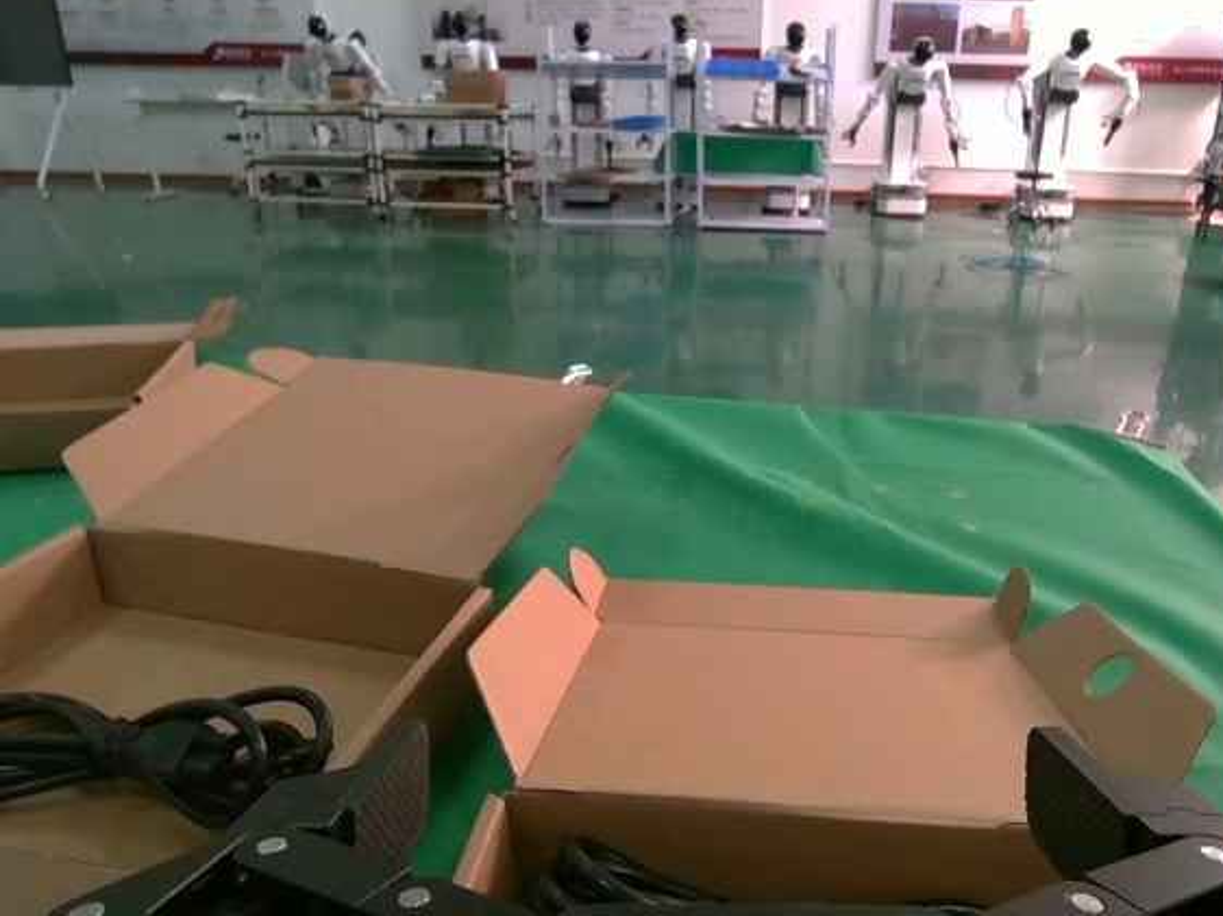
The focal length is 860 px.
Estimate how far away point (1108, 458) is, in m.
0.754
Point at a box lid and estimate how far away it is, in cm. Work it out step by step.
Pixel: (414, 468)
Edges: (102, 428), (551, 484)
Size in the image = √((551 - 102)² + (484 - 428)²) = 452 px
Real size ≈ 28.2 cm
Distance = focal length × real size / size in the image = 860 × 28.2 / 452 = 53.7 cm
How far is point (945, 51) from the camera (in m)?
5.750
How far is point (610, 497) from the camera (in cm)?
65.8
